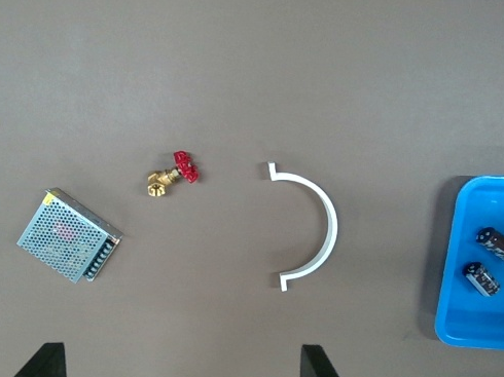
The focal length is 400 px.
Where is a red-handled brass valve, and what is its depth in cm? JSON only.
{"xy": [159, 180], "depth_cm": 58.7}
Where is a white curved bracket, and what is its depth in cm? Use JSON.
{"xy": [277, 176], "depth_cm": 58.1}
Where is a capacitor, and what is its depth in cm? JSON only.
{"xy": [475, 272], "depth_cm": 59.0}
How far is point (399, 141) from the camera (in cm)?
58.7
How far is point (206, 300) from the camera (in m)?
0.650
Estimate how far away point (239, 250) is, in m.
0.631
